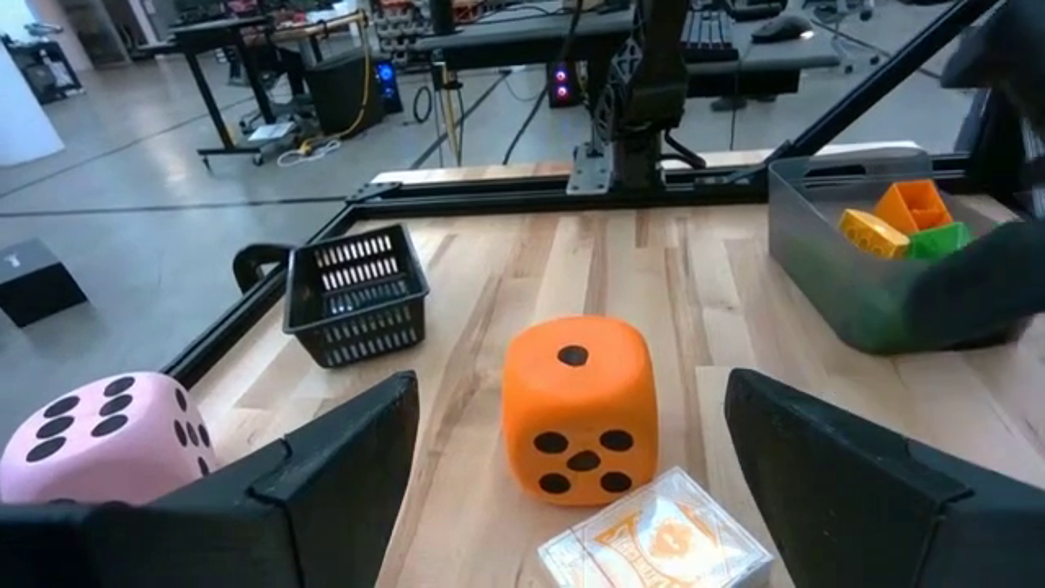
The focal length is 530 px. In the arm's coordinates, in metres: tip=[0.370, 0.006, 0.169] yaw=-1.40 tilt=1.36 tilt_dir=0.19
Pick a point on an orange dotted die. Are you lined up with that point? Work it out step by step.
Orange dotted die: pixel (578, 394)
Spot straight below the gripper: below the image
Gap right in the image ≈ 0.002 m
Gap up in the image ≈ 0.114 m
Image right, in the arm's axes = (cos(yaw), sin(yaw)) = (cos(-1.40), sin(-1.40)) = (0.170, -0.985)
Image up, in the arm's axes = (-sin(yaw), cos(yaw)) = (0.985, 0.170)
Move = gap right × image right + gap up × image up = 0.002 × (0.170, -0.985) + 0.114 × (0.985, 0.170) = (0.113, 0.017) m
New position = tip + move = (0.370, 0.006) + (0.113, 0.017) = (0.483, 0.023) m
Distance to move = √(0.113² + 0.017²) = 0.114 m
Lined up (within 0.02 m)? 0.114 ≥ 0.02, so no
